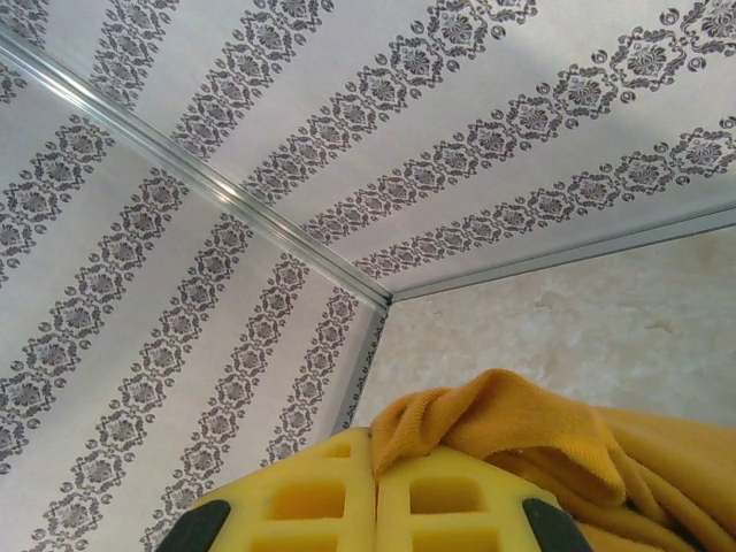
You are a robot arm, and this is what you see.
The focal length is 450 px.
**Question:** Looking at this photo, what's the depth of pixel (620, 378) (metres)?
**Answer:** approx. 0.490 metres

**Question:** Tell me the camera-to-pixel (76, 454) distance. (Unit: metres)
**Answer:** approx. 0.630 metres

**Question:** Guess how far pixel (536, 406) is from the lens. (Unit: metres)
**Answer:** approx. 0.078 metres

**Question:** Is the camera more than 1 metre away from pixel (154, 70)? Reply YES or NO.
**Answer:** NO

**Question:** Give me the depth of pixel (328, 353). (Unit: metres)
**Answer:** approx. 0.909 metres

